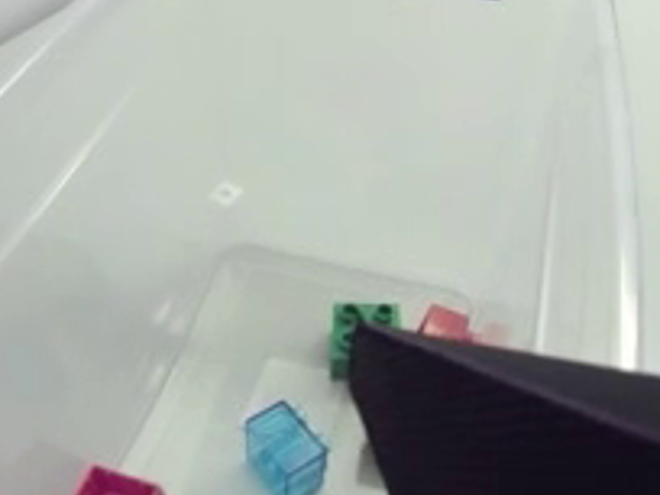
Operator: which one closer to camera, pixel (79, 283) or pixel (163, 409)?
Robot: pixel (79, 283)
Operator: how far away is pixel (228, 396) from the camera in this shot
Robot: 33.8 cm
Operator: depth from camera for pixel (331, 373)
Robot: 34.0 cm
